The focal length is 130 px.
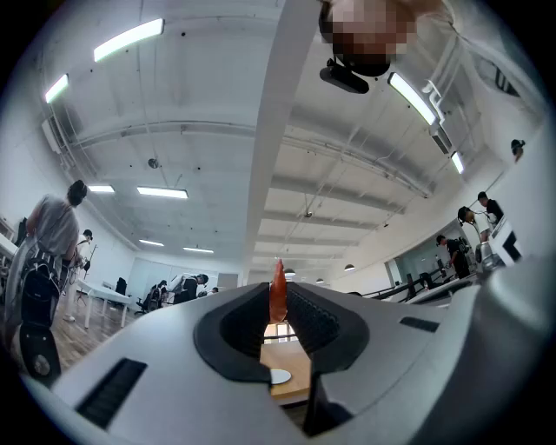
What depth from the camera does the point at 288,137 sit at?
1.90m

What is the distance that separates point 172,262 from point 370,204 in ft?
25.31

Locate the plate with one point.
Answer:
(281, 375)

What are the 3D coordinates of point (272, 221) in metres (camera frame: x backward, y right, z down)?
(-4.453, -0.121, 0.030)

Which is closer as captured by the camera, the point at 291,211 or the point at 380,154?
the point at 380,154

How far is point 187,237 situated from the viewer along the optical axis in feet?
16.82

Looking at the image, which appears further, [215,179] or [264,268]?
[264,268]

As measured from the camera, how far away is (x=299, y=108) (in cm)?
164.7

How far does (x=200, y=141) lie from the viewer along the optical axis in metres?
2.08

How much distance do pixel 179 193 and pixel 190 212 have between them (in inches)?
80.97

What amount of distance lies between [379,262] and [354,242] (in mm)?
1566

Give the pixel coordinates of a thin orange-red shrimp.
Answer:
[279, 300]

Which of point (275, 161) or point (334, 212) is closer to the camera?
point (275, 161)

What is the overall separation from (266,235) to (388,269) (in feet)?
18.53

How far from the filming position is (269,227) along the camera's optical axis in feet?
15.65

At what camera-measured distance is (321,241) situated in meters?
5.70

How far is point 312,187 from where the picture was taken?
10.574 feet

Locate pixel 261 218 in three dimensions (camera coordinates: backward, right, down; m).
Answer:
(-1.733, -0.198, -0.023)

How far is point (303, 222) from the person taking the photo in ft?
14.51
